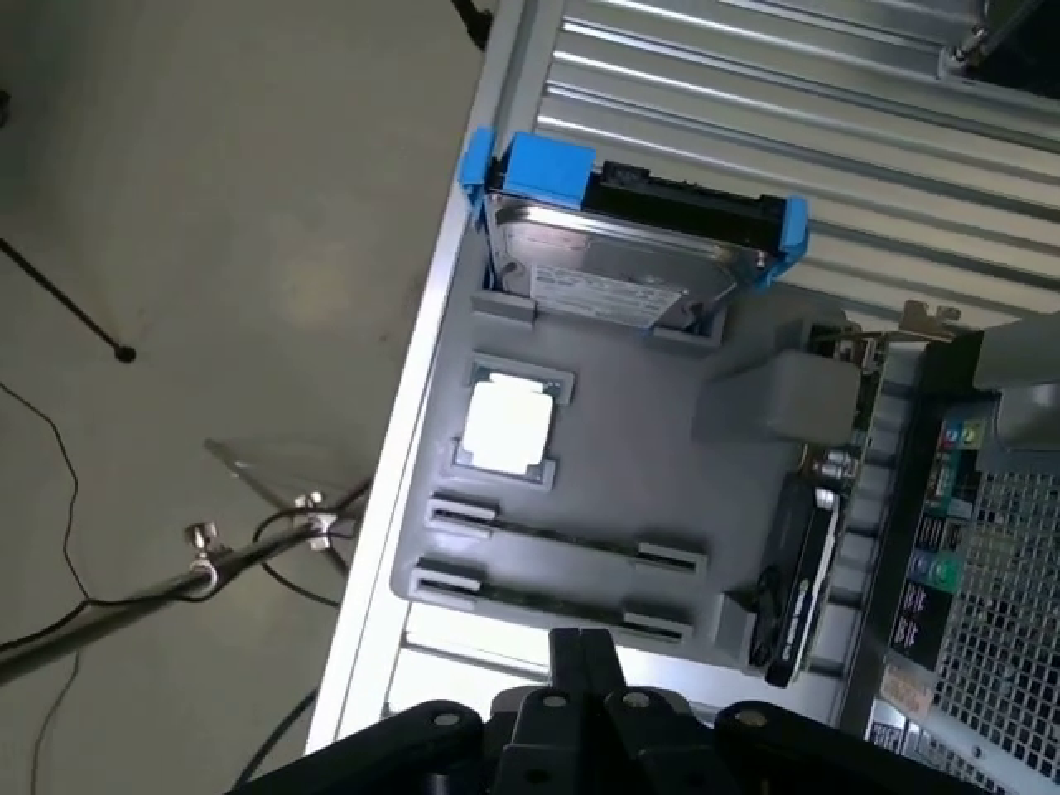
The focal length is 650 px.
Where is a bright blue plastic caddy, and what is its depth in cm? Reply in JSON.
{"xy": [540, 164], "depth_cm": 20.6}
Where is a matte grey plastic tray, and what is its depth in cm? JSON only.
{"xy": [661, 462], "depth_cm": 35.3}
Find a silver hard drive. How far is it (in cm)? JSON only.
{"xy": [613, 272], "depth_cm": 24.9}
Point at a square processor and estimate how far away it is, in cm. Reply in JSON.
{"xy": [505, 421], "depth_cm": 34.0}
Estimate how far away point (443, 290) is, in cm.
36.5
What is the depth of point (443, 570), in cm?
33.4
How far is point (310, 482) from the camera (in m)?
1.22
